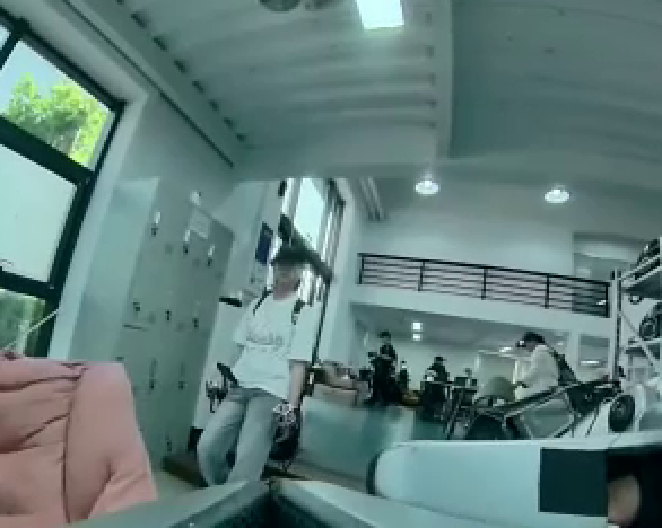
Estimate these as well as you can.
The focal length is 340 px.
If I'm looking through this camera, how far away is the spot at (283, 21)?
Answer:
78.2 in
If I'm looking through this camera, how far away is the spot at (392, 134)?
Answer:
117.2 in
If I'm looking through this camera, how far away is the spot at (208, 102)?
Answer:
110.6 in
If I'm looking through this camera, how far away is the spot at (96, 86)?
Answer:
81.3 in
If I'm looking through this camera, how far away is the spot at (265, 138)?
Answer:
128.7 in
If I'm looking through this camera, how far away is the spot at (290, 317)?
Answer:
67.7 in
